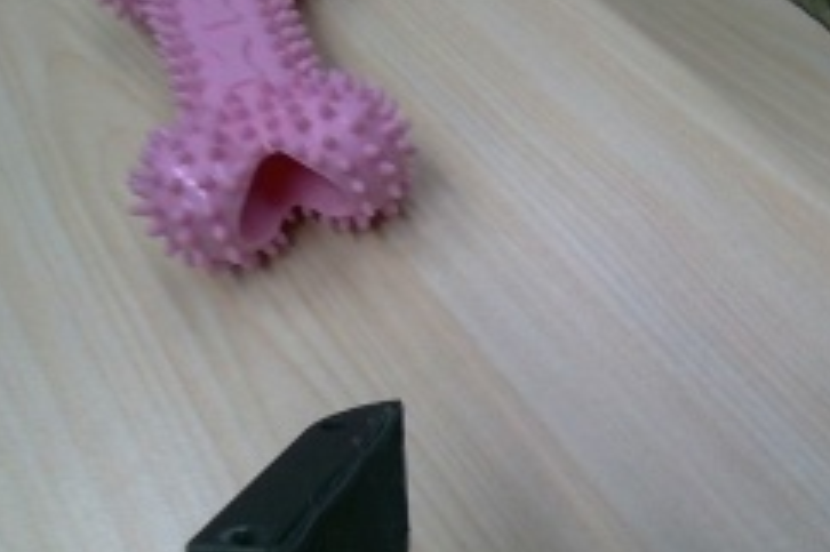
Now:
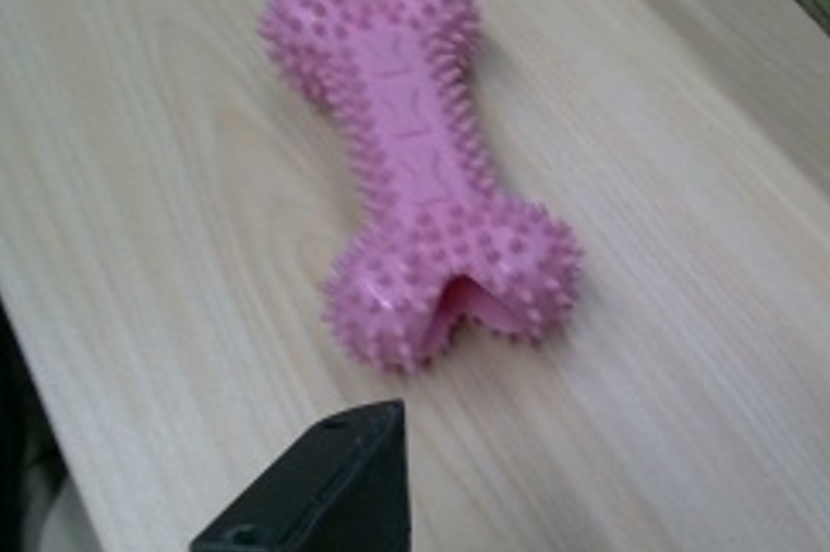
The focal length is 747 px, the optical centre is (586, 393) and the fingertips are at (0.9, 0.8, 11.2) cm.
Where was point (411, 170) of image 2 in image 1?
[220, 57]
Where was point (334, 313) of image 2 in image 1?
[142, 203]
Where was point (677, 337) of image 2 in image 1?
[530, 212]
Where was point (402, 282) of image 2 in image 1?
[207, 160]
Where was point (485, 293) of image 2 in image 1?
[304, 169]
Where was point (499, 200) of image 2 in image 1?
[313, 75]
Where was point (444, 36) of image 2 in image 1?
out of view
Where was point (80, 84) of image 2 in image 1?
out of view
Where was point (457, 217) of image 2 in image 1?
[267, 95]
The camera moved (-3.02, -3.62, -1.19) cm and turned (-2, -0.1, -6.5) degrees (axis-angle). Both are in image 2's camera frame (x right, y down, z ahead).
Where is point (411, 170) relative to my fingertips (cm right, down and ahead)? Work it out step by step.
Same point in image 1: (220, 57)
Lens distortion: small
Without the rotation = (220, 57) rotated by (2, 0.1, 6.5) degrees = (258, -15)
Disparity in y = -15 - 170 = -185 px
Pixels from centre = -15 - 393 = -408 px
Depth = (focal length × move down - pixels from centre × move ahead) / disparity = (747 × (-3.62) - (-408) × (-1.19)) / (-185) = (-2704.14 - 485.52) / (-185) = -3189.66 / (-185) = 17.2 cm
Right of the camera = (x - centre x) × depth / focal length = (411 - 586) × 17.2 / 747 = -4.0 cm
Down from the camera = (y - centre y) × depth / focal length = (170 - 393) × 17.2 / 747 = -5.1 cm
From the fingertips = (right, down, depth) - fingertips = (-4.0, -5.1, 17.2) - (0.9, 0.8, 11.2) = (-4.9, -5.9, 6.0) cm
Is that point where the fingertips would close? no
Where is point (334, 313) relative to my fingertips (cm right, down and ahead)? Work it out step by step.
Same point in image 1: (142, 203)
Lens distortion: small
Without the rotation = (142, 203) rotated by (2, 0.1, 6.5) degrees = (165, 126)
Disparity in y = 126 - 313 = -187 px
Pixels from centre = 126 - 393 = -267 px
Depth = (focal length × move down - pixels from centre × move ahead) / disparity = (747 × (-3.62) - (-267) × (-1.19)) / (-187) = (-2704.14 - 317.73) / (-187) = -3021.87 / (-187) = 16.2 cm
Right of the camera = (x - centre x) × depth / focal length = (334 - 586) × 16.2 / 747 = -5.5 cm
Down from the camera = (y - centre y) × depth / focal length = (313 - 393) × 16.2 / 747 = -1.7 cm
From the fingertips = (right, down, depth) - fingertips = (-5.5, -1.7, 16.2) - (0.9, 0.8, 11.2) = (-6.4, -2.5, 5.0) cm
Is that point where the fingertips would close? no
